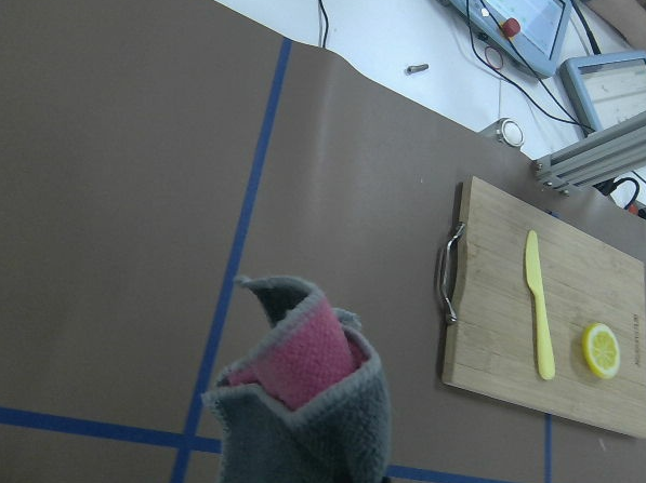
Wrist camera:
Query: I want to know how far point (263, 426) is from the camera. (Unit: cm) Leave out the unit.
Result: 15.8
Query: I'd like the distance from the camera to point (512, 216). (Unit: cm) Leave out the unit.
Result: 60.7
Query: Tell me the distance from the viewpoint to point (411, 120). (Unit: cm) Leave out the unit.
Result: 57.4
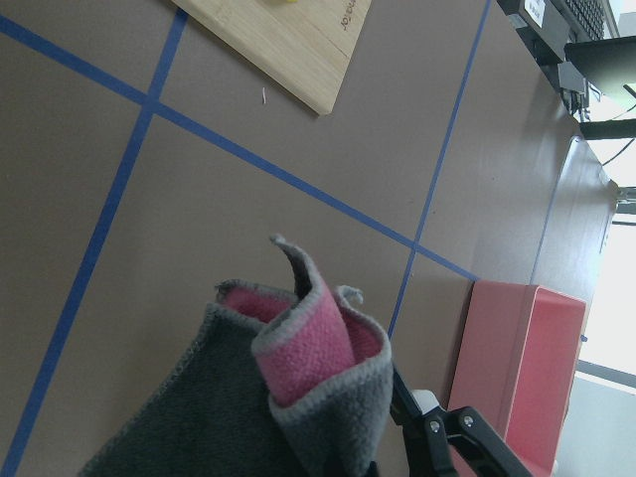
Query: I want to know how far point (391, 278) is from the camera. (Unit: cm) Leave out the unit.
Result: 60.2
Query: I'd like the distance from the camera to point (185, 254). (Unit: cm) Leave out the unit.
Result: 40.3
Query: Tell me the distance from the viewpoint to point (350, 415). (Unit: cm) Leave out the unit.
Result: 14.3
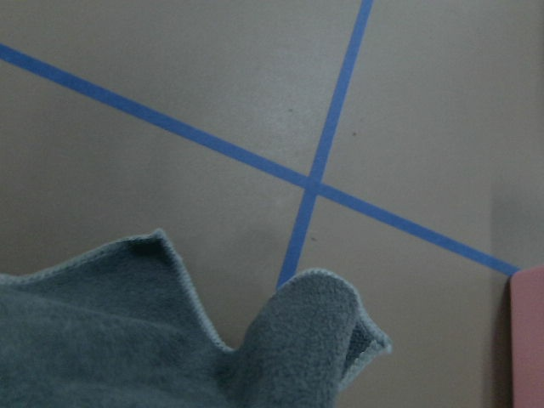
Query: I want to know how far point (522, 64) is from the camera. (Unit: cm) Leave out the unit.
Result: 37.5
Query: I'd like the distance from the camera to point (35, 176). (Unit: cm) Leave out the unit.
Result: 23.0
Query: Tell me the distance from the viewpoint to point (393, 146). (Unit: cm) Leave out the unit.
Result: 31.1
